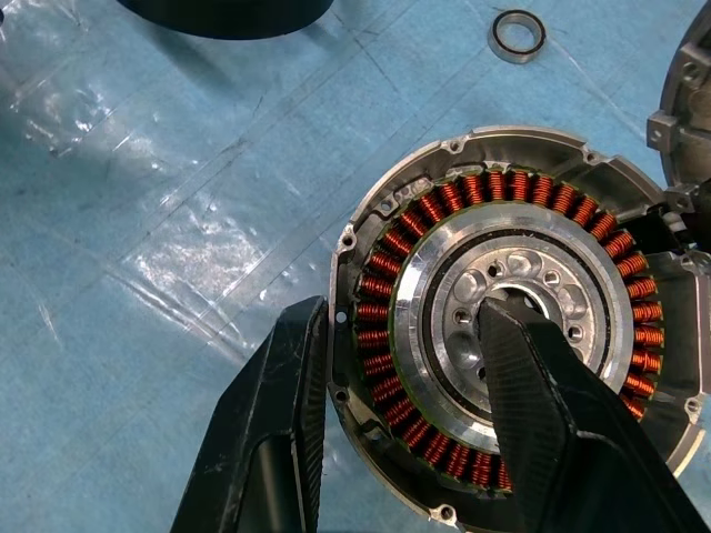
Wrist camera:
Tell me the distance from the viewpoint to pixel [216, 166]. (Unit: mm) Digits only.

149

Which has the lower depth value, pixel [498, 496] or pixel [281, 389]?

pixel [281, 389]

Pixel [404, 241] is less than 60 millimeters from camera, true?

no

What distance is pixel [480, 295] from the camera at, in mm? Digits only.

103

